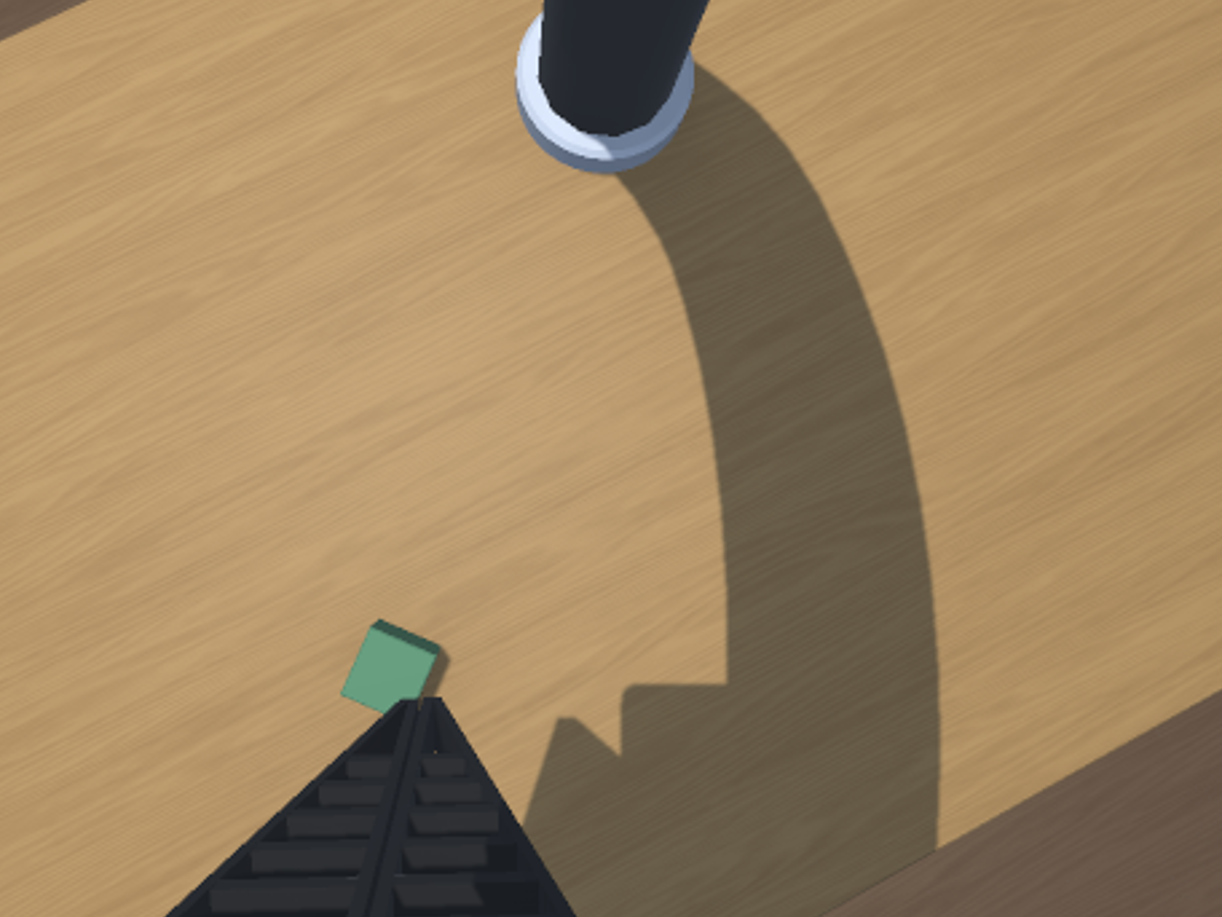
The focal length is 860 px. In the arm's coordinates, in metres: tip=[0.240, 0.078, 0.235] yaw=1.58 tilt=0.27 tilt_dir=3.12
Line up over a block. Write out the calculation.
Block: pixel (389, 666)
Spot straight below the gripper: (472, 598)
Error right in the picture ≈ -0.036 m
Error up in the picture ≈ -0.027 m
Picture right, in the arm's axes = (cos(yaw), sin(yaw)) = (cos(1.58), sin(1.58)) = (-0.009, 1.000)
Picture up, in the arm's axes = (-sin(yaw), cos(yaw)) = (-1.000, -0.009)
Move = error right * picture right + error up * picture up = -0.036 * (-0.009, 1.000) + (-0.027) * (-1.000, -0.009) = (0.027, -0.036) m
Target = tip + move = (0.240, 0.078) + (0.027, -0.036) = (0.267, 0.042) m
Distance to move = sqrt(0.027^2 + (-0.036)^2) = 0.045 m
Already lined up (within 0.02 m)? 0.045 >= 0.02, so no
